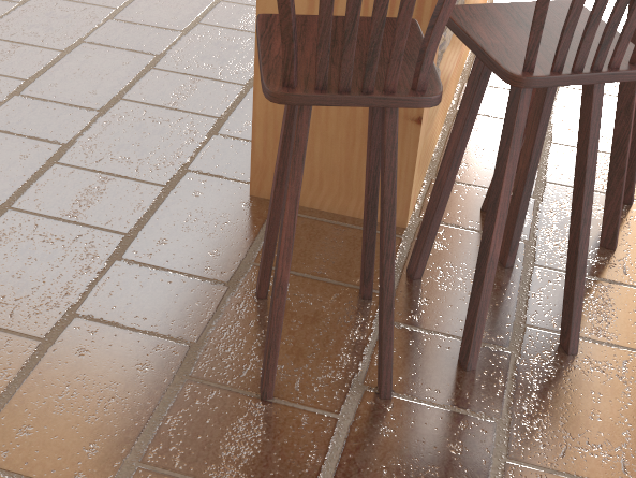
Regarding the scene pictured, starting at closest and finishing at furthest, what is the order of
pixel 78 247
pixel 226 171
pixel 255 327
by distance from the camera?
pixel 255 327 → pixel 78 247 → pixel 226 171

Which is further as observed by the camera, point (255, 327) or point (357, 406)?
point (255, 327)

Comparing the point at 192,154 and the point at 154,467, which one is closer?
the point at 154,467

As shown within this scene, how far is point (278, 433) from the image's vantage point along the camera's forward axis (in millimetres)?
2332

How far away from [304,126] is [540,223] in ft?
4.38

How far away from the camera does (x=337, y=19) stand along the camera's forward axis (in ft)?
7.45

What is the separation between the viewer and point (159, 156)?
3343 mm

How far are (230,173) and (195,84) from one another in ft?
2.27

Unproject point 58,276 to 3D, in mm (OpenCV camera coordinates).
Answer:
(-754, 109, 2760)

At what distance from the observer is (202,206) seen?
3104 mm

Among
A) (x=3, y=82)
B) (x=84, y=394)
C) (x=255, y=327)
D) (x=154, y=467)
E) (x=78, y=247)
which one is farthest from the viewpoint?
(x=3, y=82)

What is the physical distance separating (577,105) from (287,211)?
211 centimetres

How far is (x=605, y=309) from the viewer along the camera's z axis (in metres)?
2.81

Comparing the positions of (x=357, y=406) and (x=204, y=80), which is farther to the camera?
(x=204, y=80)

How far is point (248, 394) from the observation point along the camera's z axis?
2429mm

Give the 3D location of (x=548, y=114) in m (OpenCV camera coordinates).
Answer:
(0.62, -0.33, 2.54)

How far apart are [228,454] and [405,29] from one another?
1.07 metres

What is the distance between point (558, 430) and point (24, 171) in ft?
6.29

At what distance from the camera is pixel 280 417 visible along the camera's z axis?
2376mm

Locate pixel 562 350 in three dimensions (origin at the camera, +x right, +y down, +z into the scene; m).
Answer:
(0.67, 0.31, 2.65)

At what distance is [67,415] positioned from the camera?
2.33 meters

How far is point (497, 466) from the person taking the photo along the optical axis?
2298 mm

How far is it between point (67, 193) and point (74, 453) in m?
1.12
